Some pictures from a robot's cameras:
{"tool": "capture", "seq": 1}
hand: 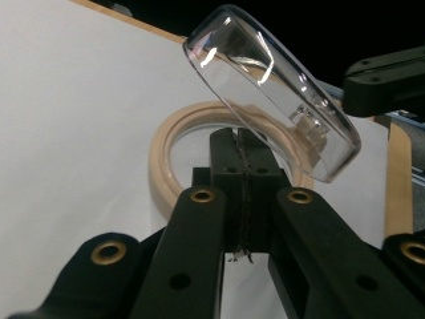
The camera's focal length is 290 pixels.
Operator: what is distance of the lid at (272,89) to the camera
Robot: The lid at (272,89) sits 3.8 inches from the camera.
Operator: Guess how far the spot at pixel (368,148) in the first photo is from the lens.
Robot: From the lens, the spot at pixel (368,148) in the first photo is about 11.9 inches away.
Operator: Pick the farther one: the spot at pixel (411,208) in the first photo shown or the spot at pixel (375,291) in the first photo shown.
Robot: Measured from the camera, the farther of the spot at pixel (411,208) in the first photo shown and the spot at pixel (375,291) in the first photo shown is the spot at pixel (411,208) in the first photo shown.
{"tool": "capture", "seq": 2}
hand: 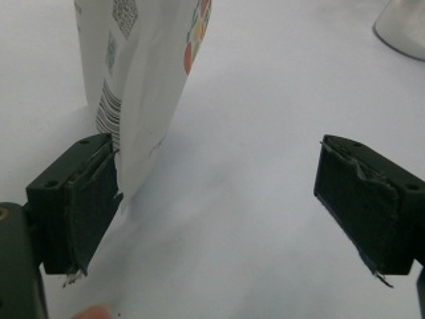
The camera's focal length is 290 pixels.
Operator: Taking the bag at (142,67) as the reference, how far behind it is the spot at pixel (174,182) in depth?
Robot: Along the optical axis, the spot at pixel (174,182) lies beyond the bag at (142,67) by 2.3 inches.
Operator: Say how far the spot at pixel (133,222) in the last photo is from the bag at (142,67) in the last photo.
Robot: The real-world distance between the spot at pixel (133,222) in the last photo and the bag at (142,67) in the last photo is approximately 2.8 inches.
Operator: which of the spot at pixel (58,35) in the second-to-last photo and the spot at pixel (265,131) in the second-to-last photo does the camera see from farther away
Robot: Of the spot at pixel (58,35) in the second-to-last photo and the spot at pixel (265,131) in the second-to-last photo, the camera is farther from the spot at pixel (58,35) in the second-to-last photo.
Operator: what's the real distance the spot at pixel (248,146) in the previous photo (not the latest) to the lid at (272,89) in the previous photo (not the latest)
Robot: As the crow flies, the spot at pixel (248,146) in the previous photo (not the latest) to the lid at (272,89) in the previous photo (not the latest) is 0.9 inches.
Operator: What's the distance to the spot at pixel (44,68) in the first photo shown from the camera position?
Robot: The camera is separated from the spot at pixel (44,68) in the first photo shown by 11.5 inches.
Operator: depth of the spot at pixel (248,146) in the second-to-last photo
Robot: Seen from the camera, the spot at pixel (248,146) in the second-to-last photo lies at a depth of 4.3 inches.
